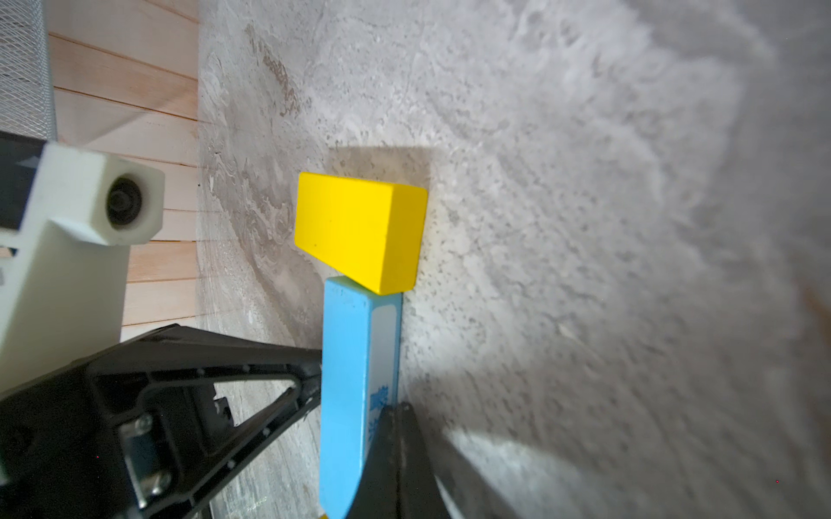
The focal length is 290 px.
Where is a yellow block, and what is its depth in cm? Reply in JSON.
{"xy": [359, 224], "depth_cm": 8.7}
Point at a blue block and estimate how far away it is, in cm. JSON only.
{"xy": [362, 316], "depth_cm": 8.5}
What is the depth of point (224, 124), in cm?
27.0
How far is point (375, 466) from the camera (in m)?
0.068
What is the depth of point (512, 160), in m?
0.067
